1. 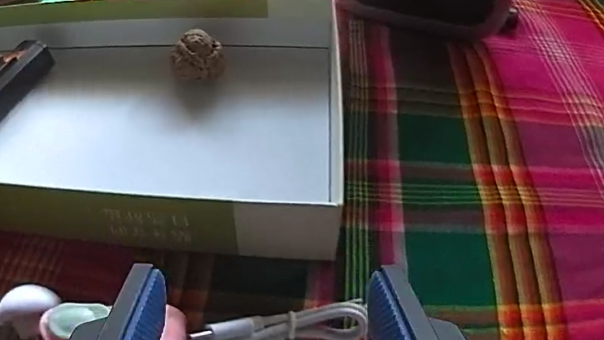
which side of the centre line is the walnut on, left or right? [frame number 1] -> left
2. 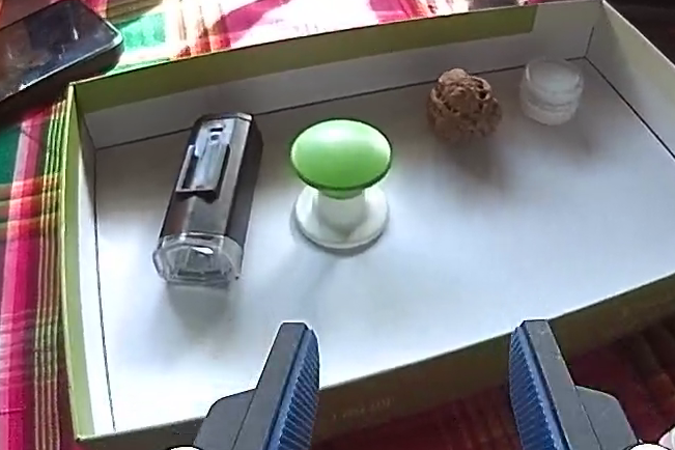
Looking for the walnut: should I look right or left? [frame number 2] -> right
